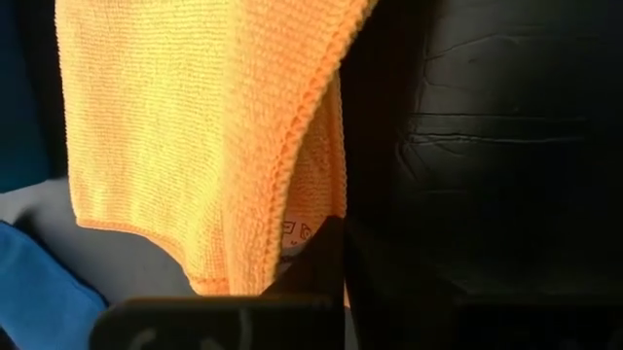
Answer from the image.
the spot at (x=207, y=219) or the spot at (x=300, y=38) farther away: The spot at (x=207, y=219).
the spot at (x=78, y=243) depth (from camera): 230 millimeters.
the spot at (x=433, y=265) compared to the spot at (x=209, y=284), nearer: The spot at (x=433, y=265).
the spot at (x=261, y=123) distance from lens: 90 millimeters.
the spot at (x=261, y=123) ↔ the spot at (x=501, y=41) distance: 65 millimeters.
